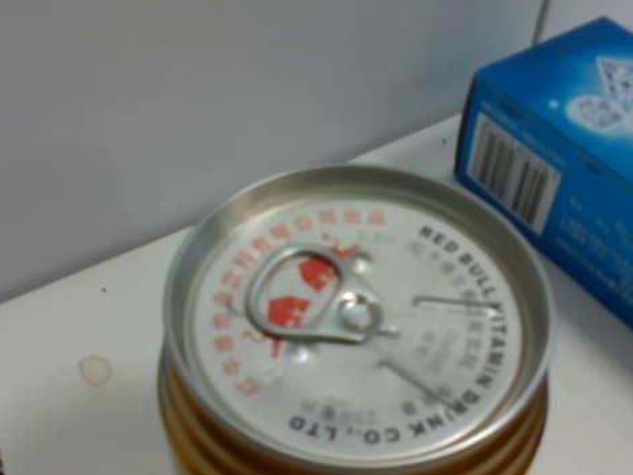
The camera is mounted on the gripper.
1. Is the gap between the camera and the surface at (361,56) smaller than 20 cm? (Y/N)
N
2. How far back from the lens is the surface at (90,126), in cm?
30.2 cm
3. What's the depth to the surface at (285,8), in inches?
12.6 in
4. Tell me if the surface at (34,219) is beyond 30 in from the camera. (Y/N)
N
